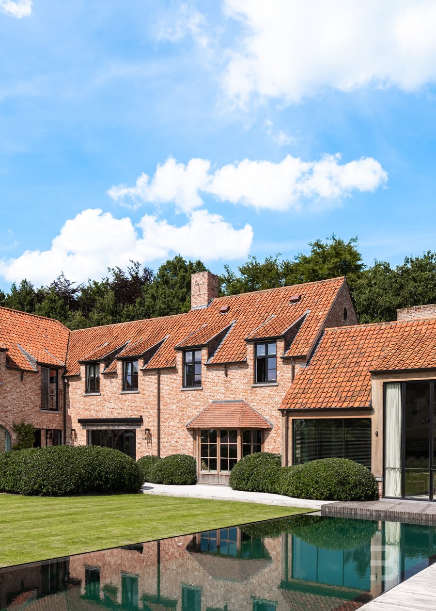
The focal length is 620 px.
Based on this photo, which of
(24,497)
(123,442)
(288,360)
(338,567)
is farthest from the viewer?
(123,442)

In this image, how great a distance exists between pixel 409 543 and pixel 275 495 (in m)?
8.40

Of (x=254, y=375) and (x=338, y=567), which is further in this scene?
(x=254, y=375)

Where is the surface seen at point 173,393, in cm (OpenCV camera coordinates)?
(-207, 407, 2886)

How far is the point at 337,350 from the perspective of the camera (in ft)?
81.9

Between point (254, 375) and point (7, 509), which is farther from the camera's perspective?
point (254, 375)

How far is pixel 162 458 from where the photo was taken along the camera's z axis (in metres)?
27.4

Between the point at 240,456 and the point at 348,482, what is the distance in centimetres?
628

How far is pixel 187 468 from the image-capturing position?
26047 millimetres

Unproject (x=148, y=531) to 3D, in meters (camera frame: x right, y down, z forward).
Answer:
(-1.57, 5.13, 14.17)

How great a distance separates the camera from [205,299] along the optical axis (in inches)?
1283

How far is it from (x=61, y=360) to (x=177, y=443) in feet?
32.5

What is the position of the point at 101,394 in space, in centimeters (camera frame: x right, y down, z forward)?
(-589, 454, 3167)

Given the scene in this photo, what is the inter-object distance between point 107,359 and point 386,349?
14791mm

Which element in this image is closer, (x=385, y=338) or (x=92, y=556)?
(x=92, y=556)

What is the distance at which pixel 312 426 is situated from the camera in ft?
76.5

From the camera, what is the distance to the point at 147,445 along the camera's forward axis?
1150 inches

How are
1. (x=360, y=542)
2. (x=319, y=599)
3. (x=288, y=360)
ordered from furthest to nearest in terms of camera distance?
(x=288, y=360), (x=360, y=542), (x=319, y=599)

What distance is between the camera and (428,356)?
20.8 metres

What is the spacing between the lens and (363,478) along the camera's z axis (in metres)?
20.2

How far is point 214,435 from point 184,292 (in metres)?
26.2

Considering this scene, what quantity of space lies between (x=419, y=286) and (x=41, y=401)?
23.4m

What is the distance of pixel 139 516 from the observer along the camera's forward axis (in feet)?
54.2
